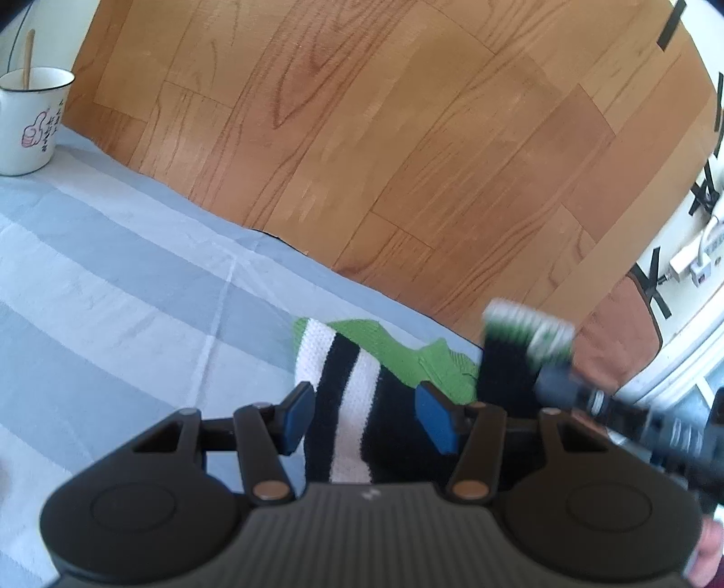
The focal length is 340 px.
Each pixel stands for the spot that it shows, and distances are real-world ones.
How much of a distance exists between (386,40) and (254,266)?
0.234m

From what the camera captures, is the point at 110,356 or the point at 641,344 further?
the point at 641,344

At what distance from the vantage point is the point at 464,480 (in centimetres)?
6.1

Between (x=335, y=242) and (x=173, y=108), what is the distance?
0.742ft

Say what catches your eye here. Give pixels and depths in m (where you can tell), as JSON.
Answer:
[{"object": "small knitted garment", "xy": [362, 375], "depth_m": 0.222}, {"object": "striped blue-grey cloth", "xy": [113, 281], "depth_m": 0.172}, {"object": "white enamel mug", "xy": [30, 120]}, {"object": "brown mat", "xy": [620, 334], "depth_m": 0.448}]

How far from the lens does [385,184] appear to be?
317mm

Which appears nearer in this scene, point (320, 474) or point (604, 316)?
point (320, 474)

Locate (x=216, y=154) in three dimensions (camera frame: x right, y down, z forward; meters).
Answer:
(-0.149, -0.151, 0.280)

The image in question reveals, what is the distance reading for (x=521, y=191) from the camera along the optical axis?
322 mm

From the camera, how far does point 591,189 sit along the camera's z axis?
31.5cm

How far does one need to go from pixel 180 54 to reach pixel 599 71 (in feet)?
1.377

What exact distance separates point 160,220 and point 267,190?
0.110 meters

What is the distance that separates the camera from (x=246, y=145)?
280 millimetres

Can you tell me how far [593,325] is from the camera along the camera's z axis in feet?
1.411

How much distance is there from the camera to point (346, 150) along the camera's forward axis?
293 mm

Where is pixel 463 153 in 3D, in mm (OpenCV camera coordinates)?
(92, -154, 297)

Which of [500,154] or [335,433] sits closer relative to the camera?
[335,433]

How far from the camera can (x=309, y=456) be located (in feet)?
0.581
